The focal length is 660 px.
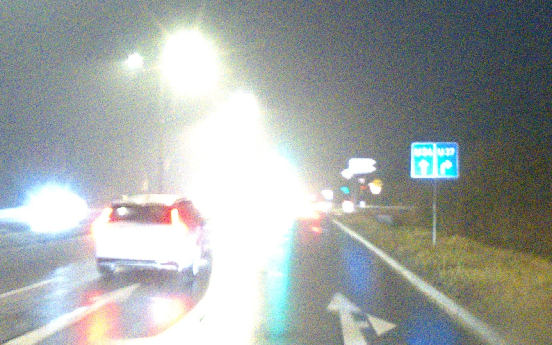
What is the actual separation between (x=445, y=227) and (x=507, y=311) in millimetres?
19338

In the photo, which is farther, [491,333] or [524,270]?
[524,270]

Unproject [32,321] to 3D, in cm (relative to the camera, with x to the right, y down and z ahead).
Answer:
(-289, 168, 769)

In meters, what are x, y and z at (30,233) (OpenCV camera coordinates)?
(-7.98, 1.89, 21.08)

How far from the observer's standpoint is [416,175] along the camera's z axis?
60.3ft

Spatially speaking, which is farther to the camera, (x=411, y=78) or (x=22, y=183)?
(x=22, y=183)

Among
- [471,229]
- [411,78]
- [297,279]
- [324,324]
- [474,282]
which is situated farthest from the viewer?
[471,229]

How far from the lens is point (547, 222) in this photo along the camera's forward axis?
18.1 meters

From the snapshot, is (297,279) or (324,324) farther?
(297,279)

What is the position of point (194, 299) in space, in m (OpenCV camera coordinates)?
(-1.23, 1.81, 9.81)

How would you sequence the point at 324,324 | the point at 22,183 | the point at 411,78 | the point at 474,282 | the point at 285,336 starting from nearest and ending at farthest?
the point at 285,336, the point at 324,324, the point at 474,282, the point at 411,78, the point at 22,183

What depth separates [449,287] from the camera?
10954 mm

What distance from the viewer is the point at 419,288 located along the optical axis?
1215cm

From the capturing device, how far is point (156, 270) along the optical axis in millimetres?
10794

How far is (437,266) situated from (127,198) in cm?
642

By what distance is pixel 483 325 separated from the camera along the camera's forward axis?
825 centimetres

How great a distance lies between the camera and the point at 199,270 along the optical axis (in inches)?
455

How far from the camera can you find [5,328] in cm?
710

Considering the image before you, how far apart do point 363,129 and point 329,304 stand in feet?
197

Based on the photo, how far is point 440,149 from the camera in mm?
18345

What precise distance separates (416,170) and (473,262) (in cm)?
454

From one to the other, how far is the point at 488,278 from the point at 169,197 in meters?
5.83

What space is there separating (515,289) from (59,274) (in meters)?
7.90
